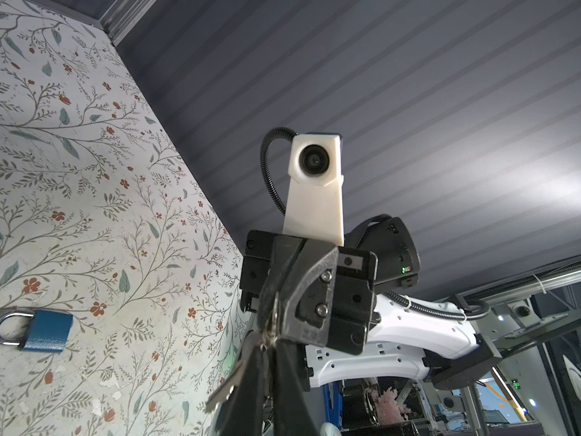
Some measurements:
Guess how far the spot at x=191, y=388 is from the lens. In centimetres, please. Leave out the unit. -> 37.2
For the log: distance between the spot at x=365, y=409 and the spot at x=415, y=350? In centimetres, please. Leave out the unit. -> 48.7
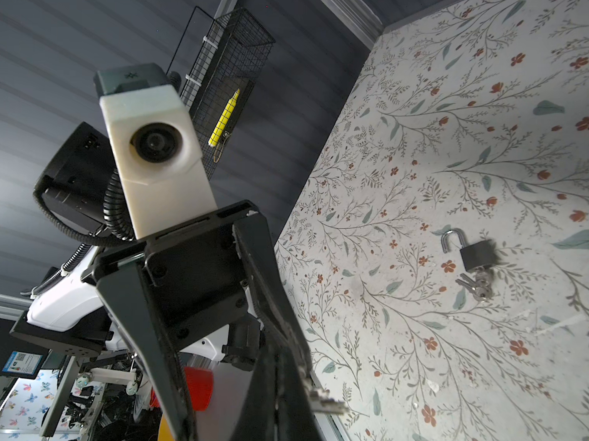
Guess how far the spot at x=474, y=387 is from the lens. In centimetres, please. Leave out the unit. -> 29.6
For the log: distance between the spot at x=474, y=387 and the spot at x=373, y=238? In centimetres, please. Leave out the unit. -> 23.6
